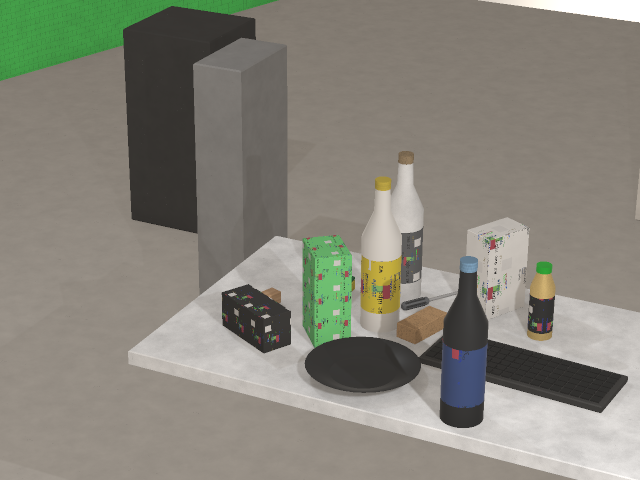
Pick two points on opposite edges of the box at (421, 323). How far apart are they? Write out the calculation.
Actual size ~ 5.1 cm
Edges: (416, 313), (428, 336)
Size in the image = sqrt((428 - 416)**2 + (336 - 313)**2) = 26 px
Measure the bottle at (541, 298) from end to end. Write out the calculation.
Actual size ~ 15.5 cm
Edges: (539, 340), (544, 261)
Size in the image = sqrt((544 - 539)**2 + (340 - 261)**2) = 79 px
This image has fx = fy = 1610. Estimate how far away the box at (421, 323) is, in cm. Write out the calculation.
Distance from the camera = focal length * actual size / size in the image = 1610 * 5.1 / 26 = 315.8 cm
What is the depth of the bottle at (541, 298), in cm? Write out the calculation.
Distance from the camera = focal length * actual size / size in the image = 1610 * 15.5 / 79 = 315.9 cm
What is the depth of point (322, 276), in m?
2.958
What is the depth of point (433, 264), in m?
4.908
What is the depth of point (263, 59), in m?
4.389
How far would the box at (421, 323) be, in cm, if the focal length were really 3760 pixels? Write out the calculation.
Distance from the camera = focal length * actual size / size in the image = 3760 * 5.1 / 26 = 737.5 cm
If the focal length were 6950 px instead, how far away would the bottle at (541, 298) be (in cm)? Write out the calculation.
Distance from the camera = focal length * actual size / size in the image = 6950 * 15.5 / 79 = 1363.6 cm
